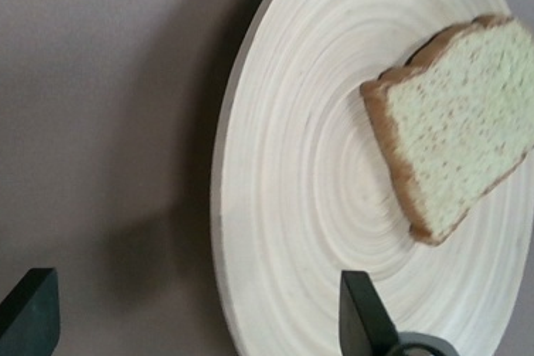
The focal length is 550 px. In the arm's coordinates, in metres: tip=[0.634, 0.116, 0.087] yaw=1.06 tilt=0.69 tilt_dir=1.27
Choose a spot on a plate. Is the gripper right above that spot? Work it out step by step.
Plate: pixel (305, 207)
Spot straight below the gripper: (79, 257)
Offset right in the image ≈ 0.123 m
Offset up in the image ≈ 0.009 m
Image right, in the arm's axes = (cos(yaw), sin(yaw)) = (cos(1.06), sin(1.06)) = (0.489, 0.872)
Image up, in the arm's axes = (-sin(yaw), cos(yaw)) = (-0.872, 0.489)
Move = offset right * image right + offset up * image up = 0.123 * (0.489, 0.872) + 0.009 * (-0.872, 0.489) = (0.052, 0.112) m
New position = tip + move = (0.634, 0.116) + (0.052, 0.112) = (0.686, 0.228) m
Distance to move = sqrt(0.052^2 + 0.112^2) = 0.123 m
Lined up (within 0.02 m)? 0.123 >= 0.02, so no
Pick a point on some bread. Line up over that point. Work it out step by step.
Bread: pixel (459, 115)
Spot straight below the gripper: (79, 257)
Offset right in the image ≈ 0.240 m
Offset up in the image ≈ 0.059 m
Image right, in the arm's axes = (cos(yaw), sin(yaw)) = (cos(1.06), sin(1.06)) = (0.489, 0.872)
Image up, in the arm's axes = (-sin(yaw), cos(yaw)) = (-0.872, 0.489)
Move = offset right * image right + offset up * image up = 0.240 * (0.489, 0.872) + 0.059 * (-0.872, 0.489) = (0.066, 0.238) m
New position = tip + move = (0.634, 0.116) + (0.066, 0.238) = (0.700, 0.354) m
Distance to move = sqrt(0.066^2 + 0.238^2) = 0.247 m
Lined up to begin with (within 0.02 m)? 0.247 >= 0.02, so no
